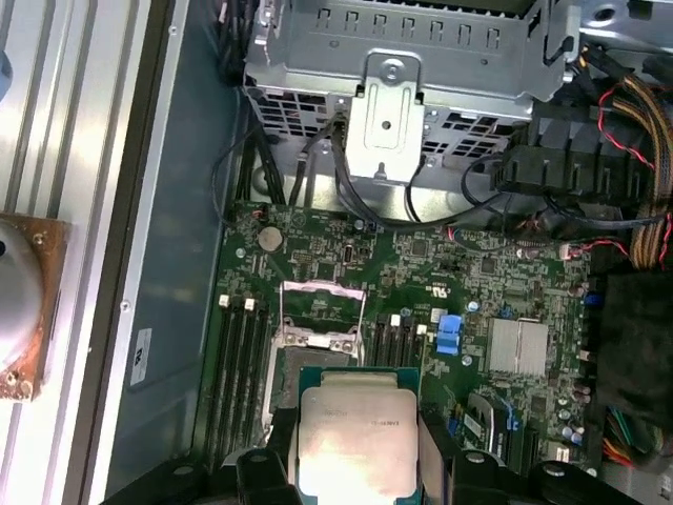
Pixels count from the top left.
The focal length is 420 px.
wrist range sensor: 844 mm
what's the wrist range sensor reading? 844 mm
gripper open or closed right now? closed on a CPU
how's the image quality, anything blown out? Mostly clear but a bit soft, with a bright glare on the lower part of the chip's metal lid.
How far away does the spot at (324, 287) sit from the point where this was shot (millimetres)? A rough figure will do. Roughly 342mm
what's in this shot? A gripper holds a CPU with a silvery lid over a green motherboard in an open metal computer chassis, with an empty-looking socket, memory slots and cable bundles around it.
